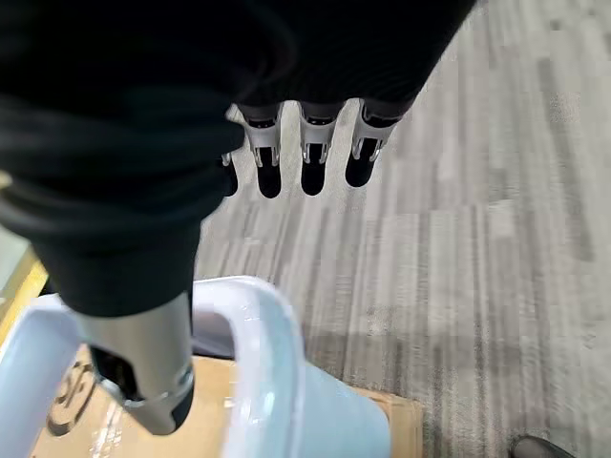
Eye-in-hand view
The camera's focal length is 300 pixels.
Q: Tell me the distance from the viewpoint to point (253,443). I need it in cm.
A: 10.5 centimeters
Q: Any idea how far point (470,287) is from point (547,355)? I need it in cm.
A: 13.3 centimeters
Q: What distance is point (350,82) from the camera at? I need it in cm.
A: 7.4 centimeters
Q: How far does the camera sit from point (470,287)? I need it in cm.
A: 50.6 centimeters
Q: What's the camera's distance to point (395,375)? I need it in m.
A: 0.494 meters
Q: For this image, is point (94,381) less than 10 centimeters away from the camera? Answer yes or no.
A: no
